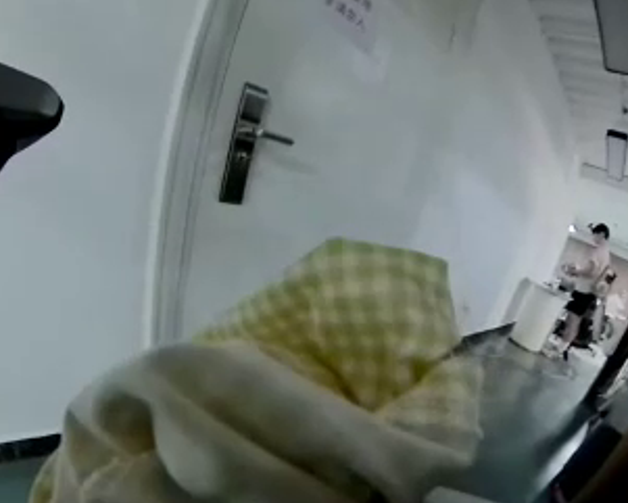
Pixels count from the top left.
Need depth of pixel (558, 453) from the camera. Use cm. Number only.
121.3
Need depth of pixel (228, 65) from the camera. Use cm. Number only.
77.9
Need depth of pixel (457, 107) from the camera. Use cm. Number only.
140.3
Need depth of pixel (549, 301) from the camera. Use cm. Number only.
281.6
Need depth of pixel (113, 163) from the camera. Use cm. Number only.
69.0
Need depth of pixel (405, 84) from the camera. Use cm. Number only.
116.1
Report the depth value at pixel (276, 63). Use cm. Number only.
85.2
